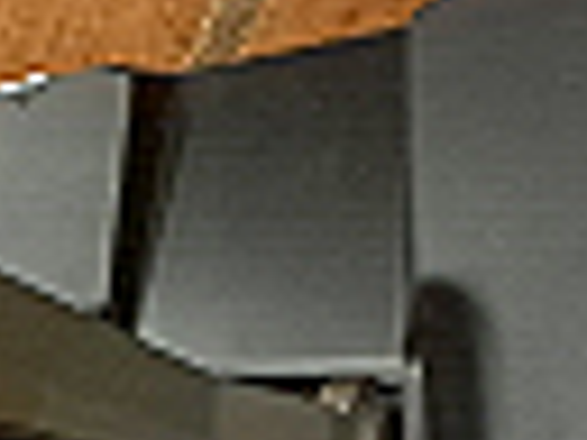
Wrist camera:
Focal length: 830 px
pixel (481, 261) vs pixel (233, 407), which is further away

Pixel (481, 261)

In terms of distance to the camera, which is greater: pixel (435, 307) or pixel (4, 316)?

Pixel (435, 307)

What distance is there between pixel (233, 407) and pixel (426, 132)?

23.4 cm

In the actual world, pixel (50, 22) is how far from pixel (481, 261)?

69.0 cm

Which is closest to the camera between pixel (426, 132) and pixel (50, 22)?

Pixel (426, 132)

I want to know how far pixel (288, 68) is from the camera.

57.7 cm

